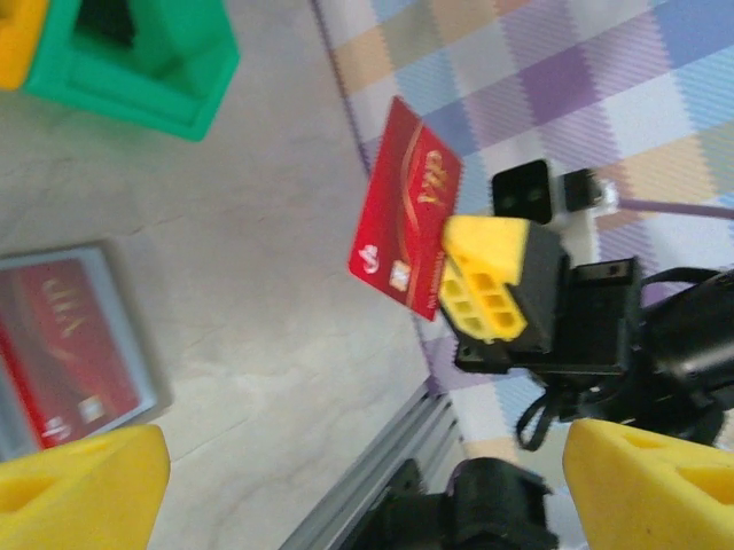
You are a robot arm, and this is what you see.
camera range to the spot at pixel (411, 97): 73.9 centimetres
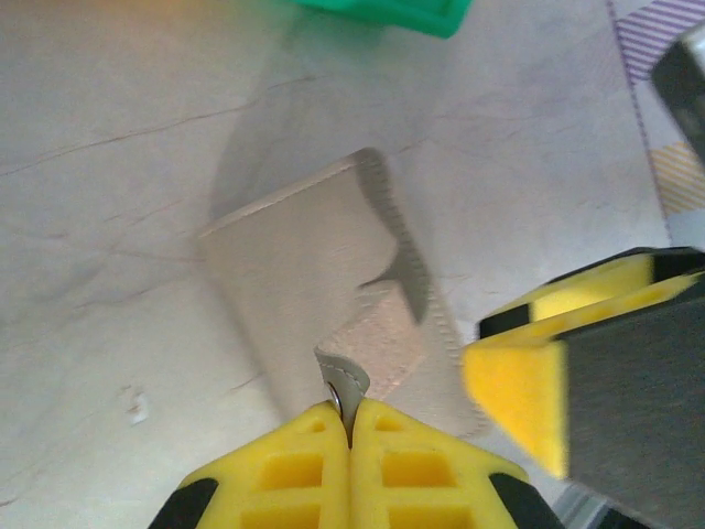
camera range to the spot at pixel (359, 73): 22.9 centimetres
